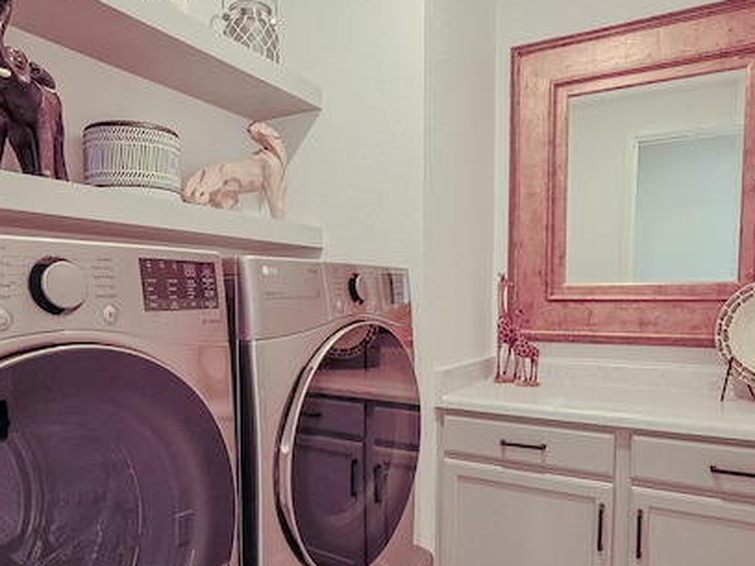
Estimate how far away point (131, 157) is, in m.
1.408
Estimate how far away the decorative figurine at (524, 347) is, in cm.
218.9
